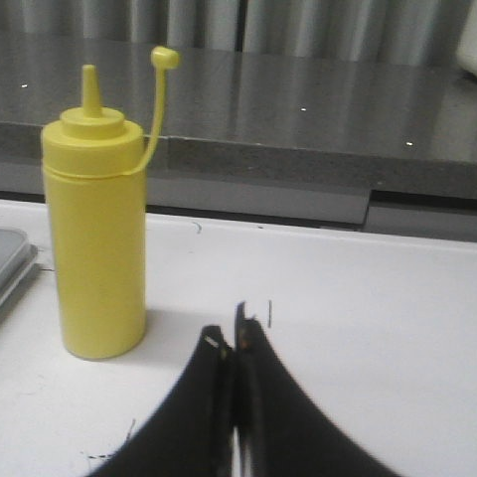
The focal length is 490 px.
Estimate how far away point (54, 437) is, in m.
0.293
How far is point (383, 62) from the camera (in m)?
1.083
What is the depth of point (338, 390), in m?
0.340
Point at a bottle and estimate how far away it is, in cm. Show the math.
Position in the image: (97, 158)
Endpoints: (45, 192), (145, 205)
Apparent span = √((145 − 45)² + (205 − 192)²) = 101 px
Actual span ≈ 5.8 cm
Depth = focal length × actual span ÷ apparent span = 490 × 5.8 ÷ 101 = 28.1 cm
